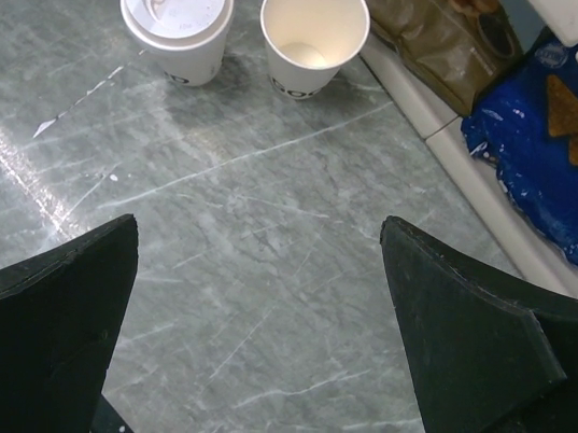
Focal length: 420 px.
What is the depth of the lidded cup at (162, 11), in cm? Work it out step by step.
Real size ≈ 8.6 cm
Opposite edges: (120, 2), (228, 26)
Apparent size = √((228 − 120)² + (26 − 2)²) = 111 px
Distance = focal length × real size / apparent size = 420 × 8.6 / 111 = 32.5 cm
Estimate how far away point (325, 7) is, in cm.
37.9
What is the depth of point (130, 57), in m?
0.44
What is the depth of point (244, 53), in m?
0.45
